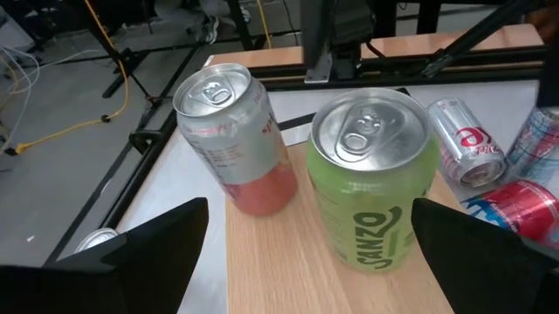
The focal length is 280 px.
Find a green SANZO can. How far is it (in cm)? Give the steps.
Position in the image: (373, 147)
Edges: (307, 160), (425, 194)
Apparent span = sqrt((425 - 307)^2 + (194 - 160)^2) = 123 px
Real span ≈ 5.7 cm
Distance = focal length * real span / apparent span = 280 * 5.7 / 123 = 13.0 cm
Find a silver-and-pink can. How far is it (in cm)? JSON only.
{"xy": [472, 160], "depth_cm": 34.1}
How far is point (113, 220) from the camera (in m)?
0.48
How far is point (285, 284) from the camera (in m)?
0.22
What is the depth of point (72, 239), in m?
1.62
